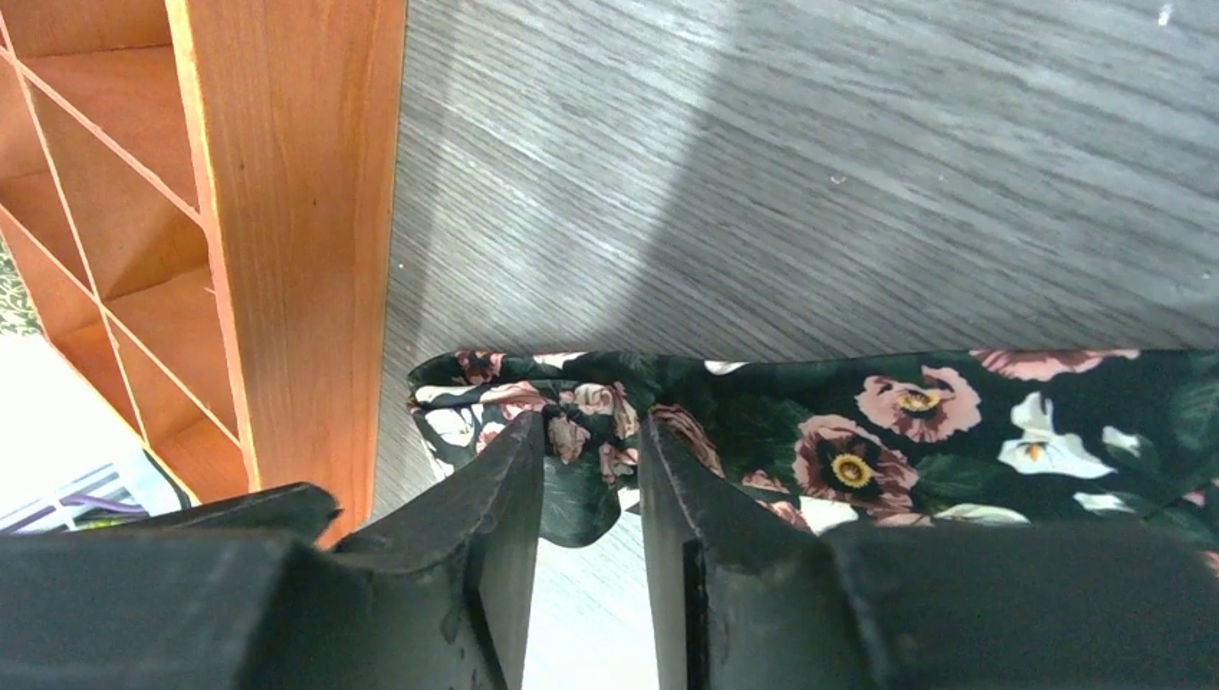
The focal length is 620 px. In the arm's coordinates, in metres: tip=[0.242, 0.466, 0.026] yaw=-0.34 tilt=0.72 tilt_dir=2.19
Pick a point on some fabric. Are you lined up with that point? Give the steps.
Fabric: at (992, 437)
Where the gripper would land if it went straight down: (589, 428)
Gap right in the picture ≈ 0.078 m
Gap up in the picture ≈ 0.030 m
Picture right, in the arm's axes = (cos(yaw), sin(yaw)) = (cos(-0.34), sin(-0.34)) = (0.943, -0.333)
Picture up, in the arm's axes = (-sin(yaw), cos(yaw)) = (0.333, 0.943)
Move = gap right · picture right + gap up · picture up = 0.078 · (0.943, -0.333) + 0.030 · (0.333, 0.943) = (0.084, 0.002) m
Target = tip + move = (0.242, 0.466) + (0.084, 0.002) = (0.326, 0.468) m
Length of the move = √(0.084² + 0.002²) = 0.084 m
Lined up (within 0.02 m)? 0.084 ≥ 0.02, so no
